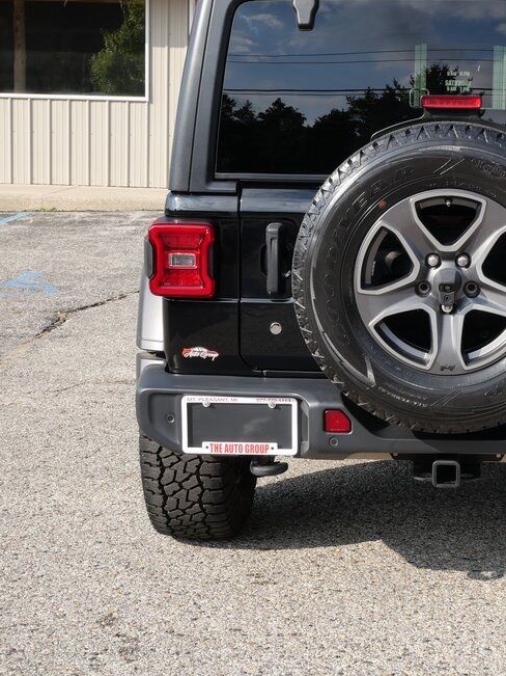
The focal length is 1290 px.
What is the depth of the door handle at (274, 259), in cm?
356.7
